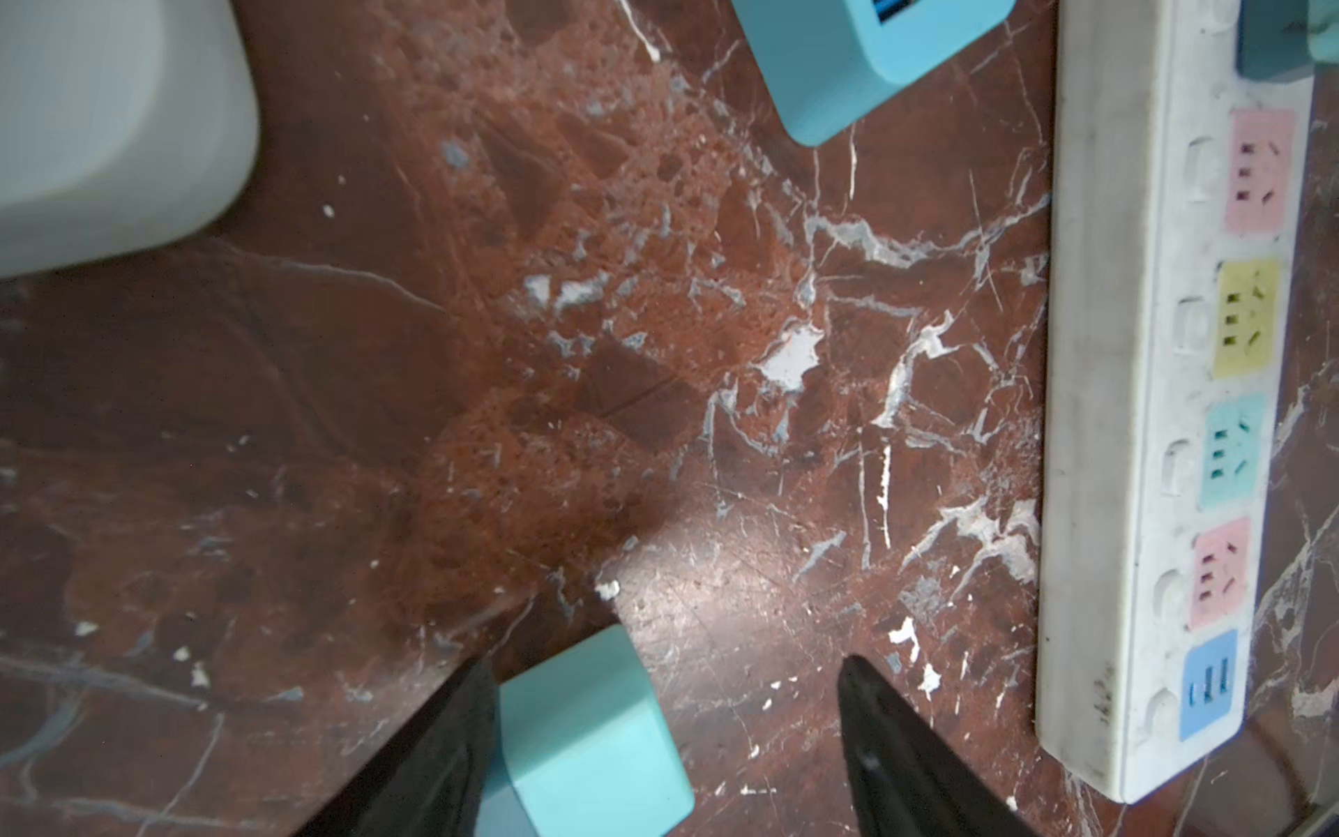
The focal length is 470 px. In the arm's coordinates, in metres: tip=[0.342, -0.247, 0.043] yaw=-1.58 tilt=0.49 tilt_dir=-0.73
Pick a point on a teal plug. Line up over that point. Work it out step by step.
Teal plug: pixel (586, 733)
Going straight down, the gripper lands at: (637, 639)
Error right in the picture ~ -0.015 m
Error up in the picture ~ -0.009 m
Picture right, in the arm's axes = (cos(yaw), sin(yaw)) = (cos(-1.58), sin(-1.58)) = (-0.009, -1.000)
Picture up, in the arm's axes = (-sin(yaw), cos(yaw)) = (1.000, -0.009)
Move = error right * picture right + error up * picture up = -0.015 * (-0.009, -1.000) + (-0.009) * (1.000, -0.009) = (-0.009, 0.015) m
Target = tip + move = (0.342, -0.247) + (-0.009, 0.015) = (0.333, -0.232) m
Distance to move = sqrt((-0.009)**2 + 0.015**2) = 0.017 m
Already lined up (within 0.02 m)? 0.017 < 0.02, so yes
